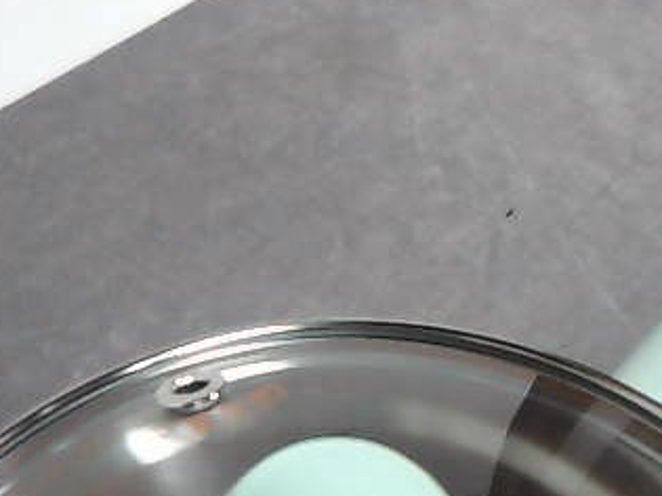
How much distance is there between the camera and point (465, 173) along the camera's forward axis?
1.589ft

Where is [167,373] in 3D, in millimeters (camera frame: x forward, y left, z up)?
(188, 33, -25)

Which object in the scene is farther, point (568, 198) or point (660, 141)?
point (660, 141)

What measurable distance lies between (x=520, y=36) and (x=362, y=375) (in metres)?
0.44

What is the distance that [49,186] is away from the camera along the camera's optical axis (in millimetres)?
493

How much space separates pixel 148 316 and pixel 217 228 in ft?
0.21

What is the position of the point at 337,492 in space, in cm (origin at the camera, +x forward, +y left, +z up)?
(11.1, -0.1, -2.9)

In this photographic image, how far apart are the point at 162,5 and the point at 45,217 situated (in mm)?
210

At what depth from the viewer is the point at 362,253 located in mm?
442

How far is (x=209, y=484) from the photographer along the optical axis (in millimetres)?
180

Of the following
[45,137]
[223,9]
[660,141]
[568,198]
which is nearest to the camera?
[568,198]

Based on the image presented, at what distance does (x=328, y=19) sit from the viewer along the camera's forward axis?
61.4cm

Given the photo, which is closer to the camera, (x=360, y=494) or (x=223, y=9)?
(x=360, y=494)

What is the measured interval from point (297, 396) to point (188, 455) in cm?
2.4

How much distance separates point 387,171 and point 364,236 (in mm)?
52

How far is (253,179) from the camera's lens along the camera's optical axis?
49.0 centimetres

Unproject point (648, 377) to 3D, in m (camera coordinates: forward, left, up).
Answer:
(0.222, -0.074, -0.030)

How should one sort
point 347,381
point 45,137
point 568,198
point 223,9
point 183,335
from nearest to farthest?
point 347,381 < point 183,335 < point 568,198 < point 45,137 < point 223,9

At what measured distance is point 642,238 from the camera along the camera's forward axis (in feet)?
1.44

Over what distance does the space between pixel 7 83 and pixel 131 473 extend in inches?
16.72

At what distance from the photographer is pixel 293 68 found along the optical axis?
1.873 ft

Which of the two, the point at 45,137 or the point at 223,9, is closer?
the point at 45,137

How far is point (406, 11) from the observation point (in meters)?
0.62
